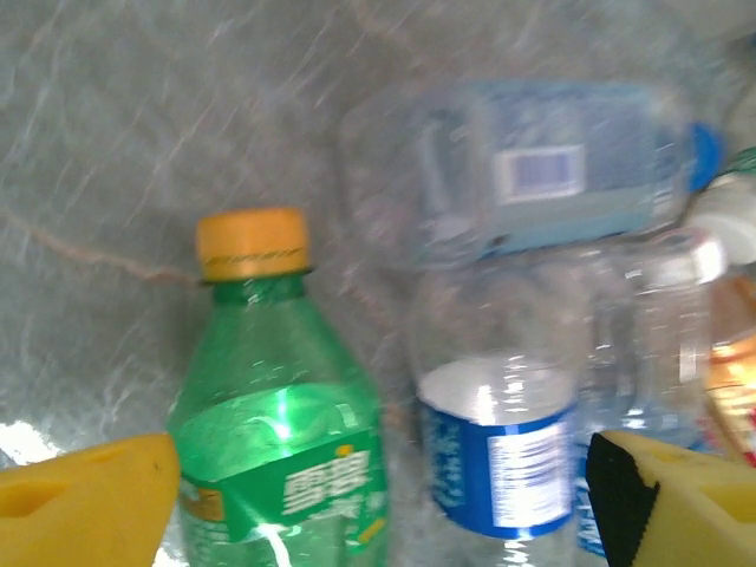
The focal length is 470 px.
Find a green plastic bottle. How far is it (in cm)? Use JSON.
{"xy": [274, 422], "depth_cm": 11.4}
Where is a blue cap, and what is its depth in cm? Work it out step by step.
Pixel: (706, 141)
Opposite edges: (706, 185), (709, 126)
Span in pixels = √((709 − 706)² + (185 − 126)²) = 59 px
Physical span ≈ 2.5 cm
Distance = focal length × physical span ÷ span in pixels = 470 × 2.5 ÷ 59 = 19.9 cm
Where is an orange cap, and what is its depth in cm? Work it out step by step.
Pixel: (248, 242)
Opposite edges: (198, 249), (307, 236)
Span in pixels = √((307 − 198)² + (249 − 236)²) = 110 px
Physical span ≈ 2.9 cm
Distance = focal length × physical span ÷ span in pixels = 470 × 2.9 ÷ 110 = 12.4 cm
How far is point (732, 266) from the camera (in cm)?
27.6
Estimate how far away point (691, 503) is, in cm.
6.2
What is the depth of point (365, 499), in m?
0.123
